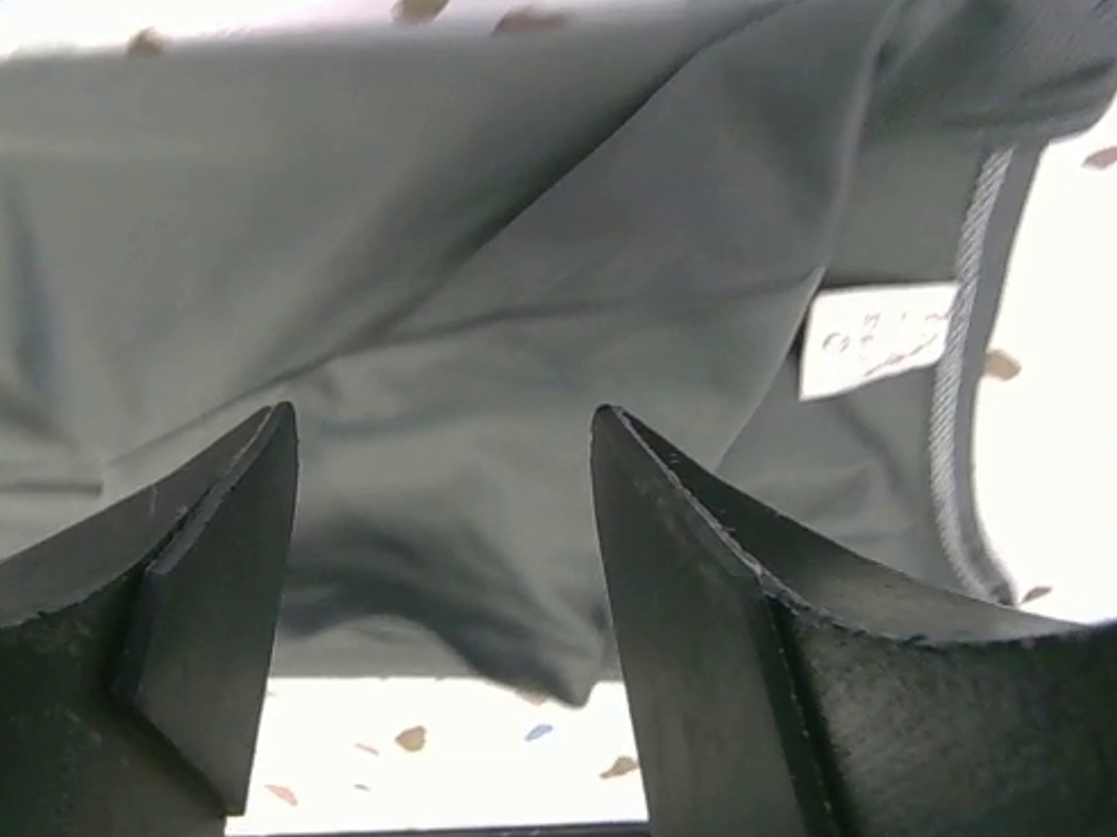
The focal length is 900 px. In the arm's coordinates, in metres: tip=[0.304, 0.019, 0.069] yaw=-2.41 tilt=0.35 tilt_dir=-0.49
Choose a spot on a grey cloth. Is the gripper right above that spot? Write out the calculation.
Grey cloth: at (1, 286)
Spot straight below the gripper: (477, 256)
Error right in the image ≈ -0.120 m
Error up in the image ≈ -0.015 m
Image right, in the arm's axes = (cos(yaw), sin(yaw)) = (cos(-2.41), sin(-2.41)) = (-0.744, -0.668)
Image up, in the arm's axes = (-sin(yaw), cos(yaw)) = (0.668, -0.744)
Move = error right × image right + error up × image up = -0.120 × (-0.744, -0.668) + (-0.015) × (0.668, -0.744) = (0.079, 0.091) m
Goal = tip + move = (0.304, 0.019) + (0.079, 0.091) = (0.383, 0.110) m
Distance to move = √(0.079² + 0.091²) = 0.121 m
Lined up (within 0.02 m)? 0.121 ≥ 0.02, so no
